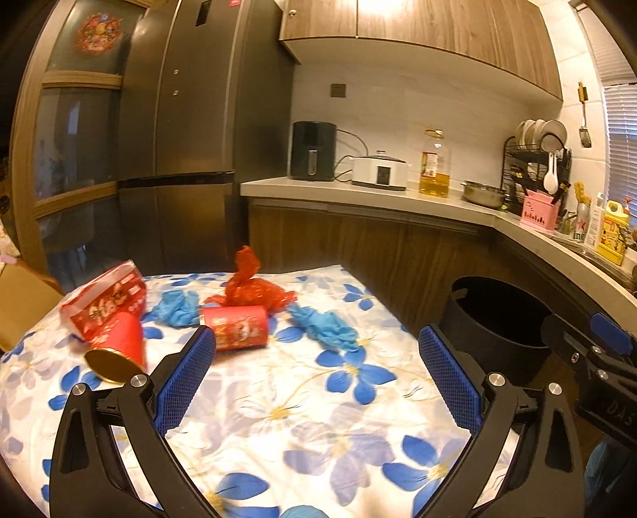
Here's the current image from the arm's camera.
What is the depth value of pixel (312, 149)?
1. 20 inches
2. 42 inches
3. 10 inches
4. 5 inches
2
Please tell me the depth of pixel (284, 279) as seen from the camera.
1. 22 inches
2. 43 inches
1
Looking from the camera, how much further away is pixel (318, 271) than pixel (281, 460)?
1. 17 inches
2. 8 inches
1
Find the real distance, not the image one, between pixel (334, 257) and pixel (312, 149).
1. 11 inches
2. 21 inches
2
What's the range from the camera to pixel (108, 274)?
1. 3 inches
2. 5 inches
3. 11 inches
4. 7 inches
3
Let me check the distance from pixel (284, 279) to pixel (318, 271).
1. 3 inches
2. 4 inches
3. 5 inches
2
the depth at pixel (334, 257)?
1. 70 inches
2. 37 inches
3. 133 inches
2
